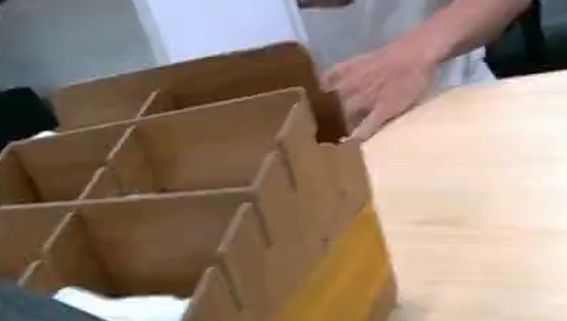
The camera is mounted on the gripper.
The distance between the lens and point (284, 73) is 28.6 cm.
The offset in depth of point (24, 218) relative to point (283, 191) is 4.6 cm.
Point (30, 178) lies at roughly 34.9 cm from the camera.
